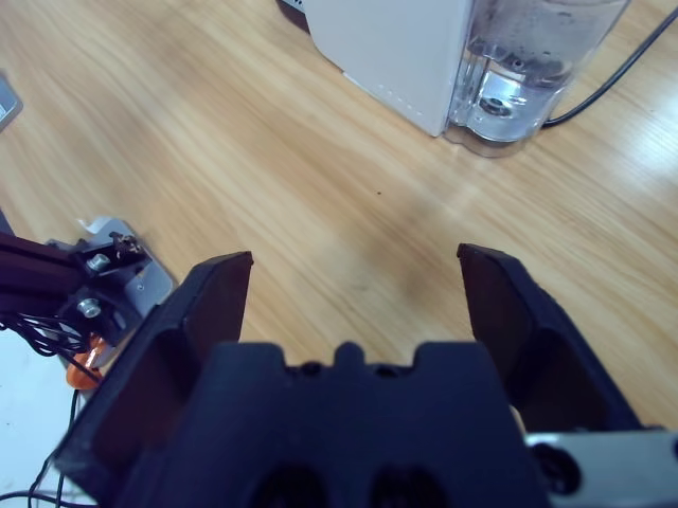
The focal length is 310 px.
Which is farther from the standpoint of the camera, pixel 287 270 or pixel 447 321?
pixel 287 270

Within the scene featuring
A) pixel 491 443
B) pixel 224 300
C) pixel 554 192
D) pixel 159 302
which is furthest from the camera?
pixel 159 302

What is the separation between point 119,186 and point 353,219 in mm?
261

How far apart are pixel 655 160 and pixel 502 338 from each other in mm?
308

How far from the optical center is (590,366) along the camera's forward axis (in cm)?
6.2

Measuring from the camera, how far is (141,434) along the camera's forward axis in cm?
6.3

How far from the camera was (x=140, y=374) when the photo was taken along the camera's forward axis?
0.213ft

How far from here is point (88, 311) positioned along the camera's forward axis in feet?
0.88

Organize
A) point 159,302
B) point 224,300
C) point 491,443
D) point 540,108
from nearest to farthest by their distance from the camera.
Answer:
point 491,443 → point 224,300 → point 540,108 → point 159,302

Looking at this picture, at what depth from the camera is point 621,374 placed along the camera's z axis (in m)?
0.23

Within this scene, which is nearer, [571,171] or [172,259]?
[571,171]

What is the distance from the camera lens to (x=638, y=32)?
0.29m

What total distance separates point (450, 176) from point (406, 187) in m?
0.04

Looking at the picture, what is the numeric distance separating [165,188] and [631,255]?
436 mm

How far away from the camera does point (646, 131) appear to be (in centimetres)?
27.3

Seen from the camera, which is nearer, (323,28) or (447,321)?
(447,321)

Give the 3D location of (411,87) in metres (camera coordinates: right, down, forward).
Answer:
(0.054, -0.154, 0.265)

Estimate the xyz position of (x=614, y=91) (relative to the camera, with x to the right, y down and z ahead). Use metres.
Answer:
(0.249, -0.166, 0.285)

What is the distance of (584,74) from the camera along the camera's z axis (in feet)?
0.96

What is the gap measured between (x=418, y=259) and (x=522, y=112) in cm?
13.5

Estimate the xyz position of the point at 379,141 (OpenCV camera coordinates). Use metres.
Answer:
(0.031, -0.125, 0.308)

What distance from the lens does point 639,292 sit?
0.806ft

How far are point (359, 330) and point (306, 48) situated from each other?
1.024 feet
